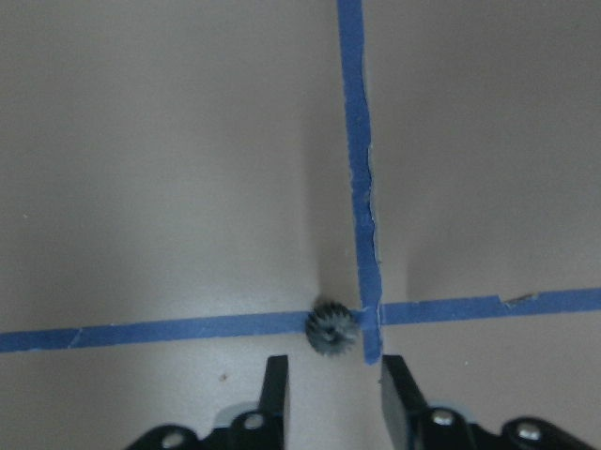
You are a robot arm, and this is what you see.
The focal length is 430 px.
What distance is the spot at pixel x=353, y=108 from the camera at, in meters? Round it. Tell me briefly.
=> Somewhere near 0.18 meters.
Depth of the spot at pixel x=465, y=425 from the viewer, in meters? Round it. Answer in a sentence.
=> It's 0.11 meters away.
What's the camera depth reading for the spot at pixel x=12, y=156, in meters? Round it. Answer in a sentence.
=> I'd estimate 0.19 meters.
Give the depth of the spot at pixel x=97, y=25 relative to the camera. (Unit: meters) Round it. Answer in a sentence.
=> The camera is 0.18 meters from the spot at pixel x=97, y=25.
